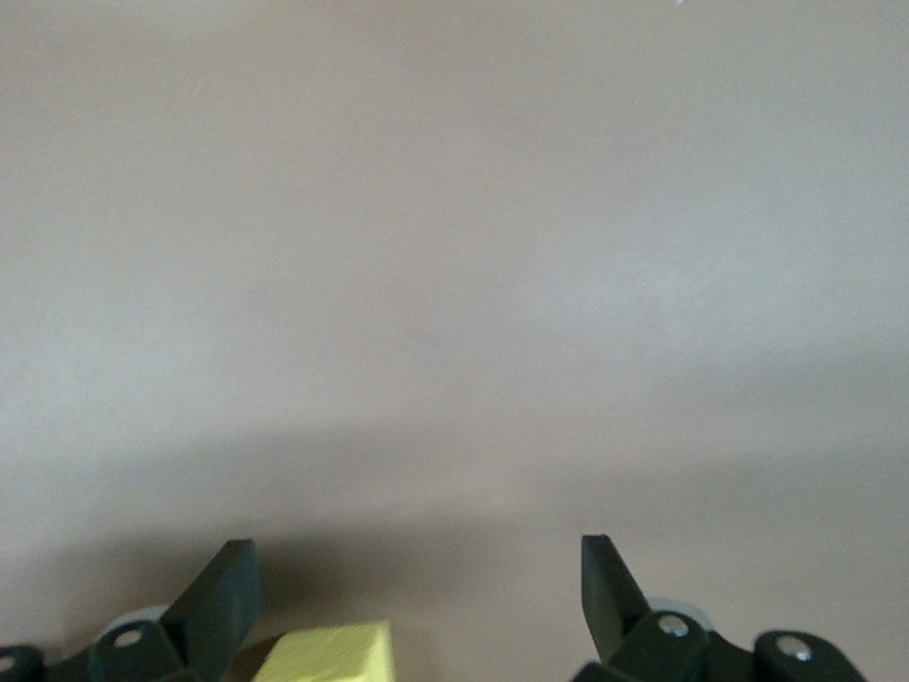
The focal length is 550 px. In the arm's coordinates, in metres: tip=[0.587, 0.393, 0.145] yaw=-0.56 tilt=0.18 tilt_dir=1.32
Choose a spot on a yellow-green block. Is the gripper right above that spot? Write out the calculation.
Yellow-green block: at (351, 652)
Where the gripper would land: (451, 463)
Error right in the image ≈ -0.052 m
Error up in the image ≈ -0.094 m
Image right, in the arm's axes = (cos(yaw), sin(yaw)) = (cos(-0.56), sin(-0.56)) = (0.847, -0.531)
Image up, in the arm's axes = (-sin(yaw), cos(yaw)) = (0.531, 0.847)
Move = error right × image right + error up × image up = -0.052 × (0.847, -0.531) + (-0.094) × (0.531, 0.847) = (-0.094, -0.052) m
New position = tip + move = (0.587, 0.393) + (-0.094, -0.052) = (0.493, 0.341) m
Distance to move = √((-0.094)² + (-0.052)²) = 0.107 m
Lined up (within 0.02 m)? 0.107 ≥ 0.02, so no
